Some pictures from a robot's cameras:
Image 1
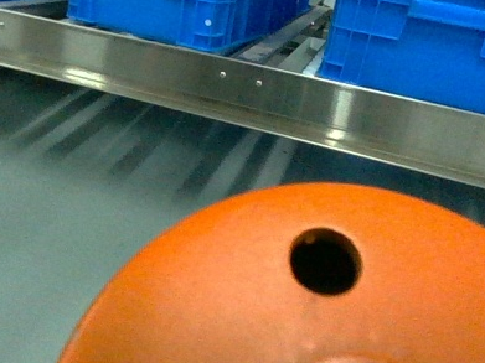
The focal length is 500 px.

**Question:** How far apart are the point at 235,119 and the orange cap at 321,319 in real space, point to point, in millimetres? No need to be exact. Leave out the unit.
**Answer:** 717

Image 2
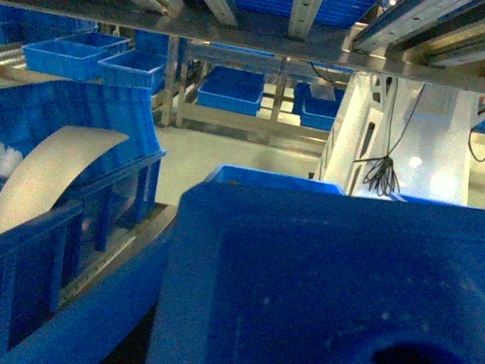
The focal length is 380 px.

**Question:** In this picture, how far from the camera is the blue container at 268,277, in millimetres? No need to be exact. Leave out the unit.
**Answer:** 81

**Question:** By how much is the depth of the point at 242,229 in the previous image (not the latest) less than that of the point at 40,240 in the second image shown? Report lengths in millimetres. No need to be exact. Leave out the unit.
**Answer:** 388

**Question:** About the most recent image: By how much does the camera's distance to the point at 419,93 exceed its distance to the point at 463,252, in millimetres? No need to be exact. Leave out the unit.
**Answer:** 1037

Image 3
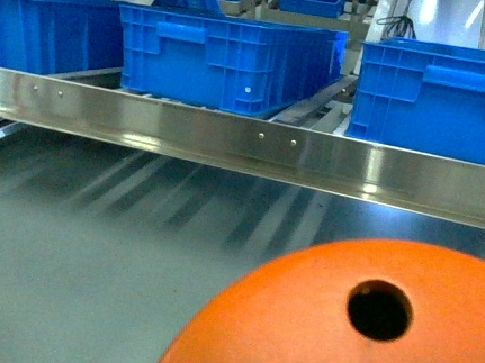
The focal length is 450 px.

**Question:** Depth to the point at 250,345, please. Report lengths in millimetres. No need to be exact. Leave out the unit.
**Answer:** 70

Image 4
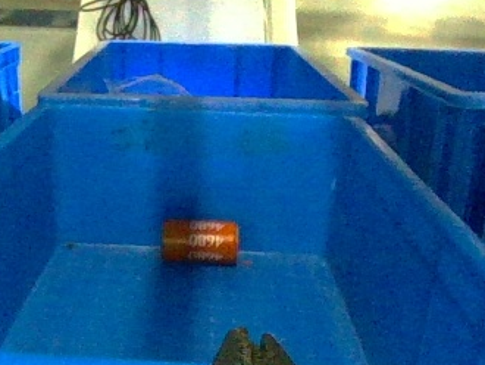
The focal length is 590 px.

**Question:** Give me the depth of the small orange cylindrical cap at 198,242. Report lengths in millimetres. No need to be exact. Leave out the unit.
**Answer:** 593

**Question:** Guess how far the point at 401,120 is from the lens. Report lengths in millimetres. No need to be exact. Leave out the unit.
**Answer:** 823

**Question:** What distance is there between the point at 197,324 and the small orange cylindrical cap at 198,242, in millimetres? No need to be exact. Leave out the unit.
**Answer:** 101

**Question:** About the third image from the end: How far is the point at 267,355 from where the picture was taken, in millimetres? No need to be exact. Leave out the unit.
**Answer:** 73

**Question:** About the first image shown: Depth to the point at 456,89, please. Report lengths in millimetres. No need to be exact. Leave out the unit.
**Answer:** 732

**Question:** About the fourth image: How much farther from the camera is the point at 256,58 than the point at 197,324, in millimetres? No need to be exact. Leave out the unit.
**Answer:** 541

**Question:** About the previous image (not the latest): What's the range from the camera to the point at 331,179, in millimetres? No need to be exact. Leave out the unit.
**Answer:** 755

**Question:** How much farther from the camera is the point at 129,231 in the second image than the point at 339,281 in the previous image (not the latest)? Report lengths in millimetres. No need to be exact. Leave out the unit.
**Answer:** 793

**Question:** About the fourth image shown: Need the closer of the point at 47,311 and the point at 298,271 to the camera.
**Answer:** point at 47,311

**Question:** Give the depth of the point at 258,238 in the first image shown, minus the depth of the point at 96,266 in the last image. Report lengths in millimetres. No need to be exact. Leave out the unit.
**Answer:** -510

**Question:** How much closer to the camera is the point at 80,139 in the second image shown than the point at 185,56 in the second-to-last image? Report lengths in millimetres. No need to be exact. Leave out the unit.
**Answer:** 328

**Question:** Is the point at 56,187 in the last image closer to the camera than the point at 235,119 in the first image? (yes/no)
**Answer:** Yes.

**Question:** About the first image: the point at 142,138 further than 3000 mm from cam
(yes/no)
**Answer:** No.

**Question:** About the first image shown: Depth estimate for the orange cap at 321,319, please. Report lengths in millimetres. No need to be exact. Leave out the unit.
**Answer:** 69

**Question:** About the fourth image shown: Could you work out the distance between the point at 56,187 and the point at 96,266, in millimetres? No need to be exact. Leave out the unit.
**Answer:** 93

